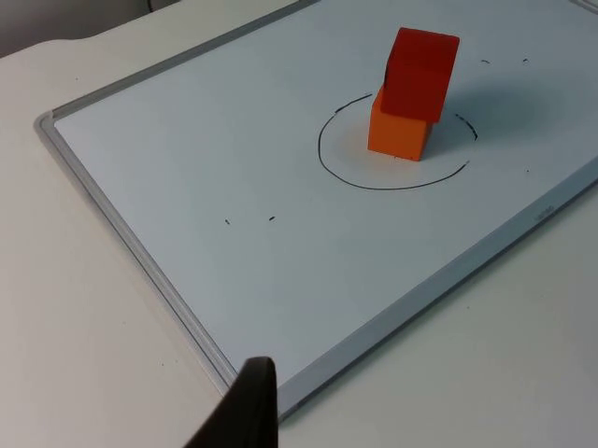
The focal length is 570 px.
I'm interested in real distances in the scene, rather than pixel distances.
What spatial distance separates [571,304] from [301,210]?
22.2 cm

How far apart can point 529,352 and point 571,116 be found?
0.260 meters

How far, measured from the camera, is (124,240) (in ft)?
1.569

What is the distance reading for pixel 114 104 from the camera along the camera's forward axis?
587 millimetres

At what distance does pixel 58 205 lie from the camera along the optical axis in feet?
1.672

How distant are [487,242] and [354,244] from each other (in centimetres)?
10.7

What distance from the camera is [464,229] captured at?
472mm

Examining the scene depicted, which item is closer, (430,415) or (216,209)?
(430,415)

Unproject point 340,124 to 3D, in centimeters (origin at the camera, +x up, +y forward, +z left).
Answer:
(10.6, 55.1, -3.7)

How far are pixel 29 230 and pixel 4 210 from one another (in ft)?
0.122

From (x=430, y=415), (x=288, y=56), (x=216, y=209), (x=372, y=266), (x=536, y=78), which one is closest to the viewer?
(x=430, y=415)

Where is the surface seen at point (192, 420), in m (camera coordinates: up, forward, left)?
(-0.125, 0.387, 0.073)

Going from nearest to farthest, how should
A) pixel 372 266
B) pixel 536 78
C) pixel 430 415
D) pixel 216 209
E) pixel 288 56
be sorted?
1. pixel 430 415
2. pixel 372 266
3. pixel 216 209
4. pixel 536 78
5. pixel 288 56

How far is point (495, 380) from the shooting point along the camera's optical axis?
15.74 inches

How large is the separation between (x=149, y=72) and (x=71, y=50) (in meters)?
0.116

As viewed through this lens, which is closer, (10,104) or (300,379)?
(300,379)

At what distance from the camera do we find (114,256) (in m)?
0.471

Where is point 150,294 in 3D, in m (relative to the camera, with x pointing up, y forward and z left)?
(-0.047, 0.446, 0.118)

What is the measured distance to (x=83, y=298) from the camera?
449mm

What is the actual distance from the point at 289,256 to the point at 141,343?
0.426 feet

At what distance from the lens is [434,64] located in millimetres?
445

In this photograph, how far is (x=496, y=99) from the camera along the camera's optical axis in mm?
569

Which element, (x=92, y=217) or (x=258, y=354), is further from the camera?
(x=92, y=217)
